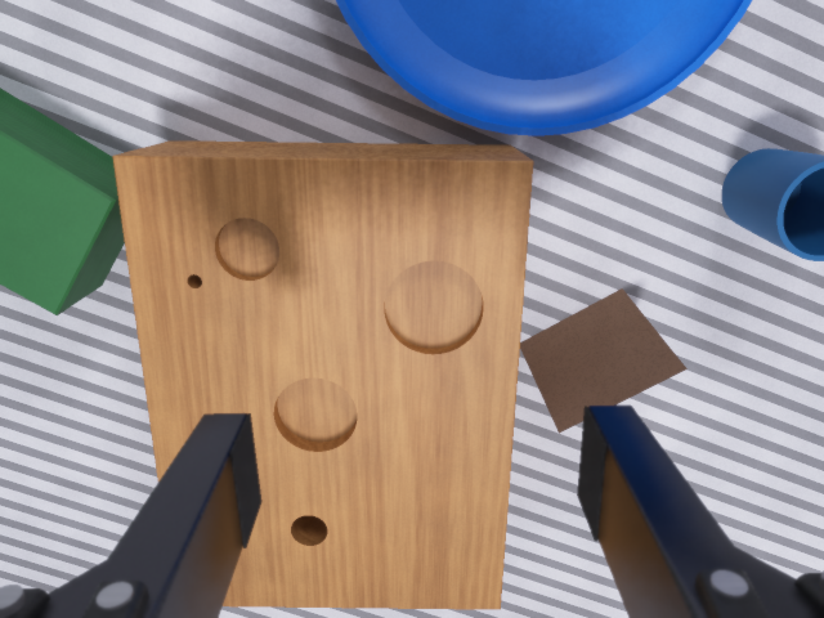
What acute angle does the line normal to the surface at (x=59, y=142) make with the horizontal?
0 degrees
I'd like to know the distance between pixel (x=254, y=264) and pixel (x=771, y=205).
7.0 inches
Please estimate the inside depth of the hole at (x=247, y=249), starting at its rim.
0.2 inches
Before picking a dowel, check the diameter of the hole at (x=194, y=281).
0.2 inches
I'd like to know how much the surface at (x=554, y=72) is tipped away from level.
1 degree
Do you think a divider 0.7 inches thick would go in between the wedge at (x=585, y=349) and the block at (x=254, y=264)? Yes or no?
no
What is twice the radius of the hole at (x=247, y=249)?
0.9 inches
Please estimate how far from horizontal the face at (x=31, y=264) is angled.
0 degrees
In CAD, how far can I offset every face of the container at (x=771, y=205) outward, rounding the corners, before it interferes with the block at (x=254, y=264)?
3.3 inches
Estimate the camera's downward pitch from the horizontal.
70 degrees
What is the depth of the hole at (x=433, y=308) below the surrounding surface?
0.2 inches
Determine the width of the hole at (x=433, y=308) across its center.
1.3 inches
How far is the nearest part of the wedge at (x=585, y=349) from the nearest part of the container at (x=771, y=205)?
2.0 inches
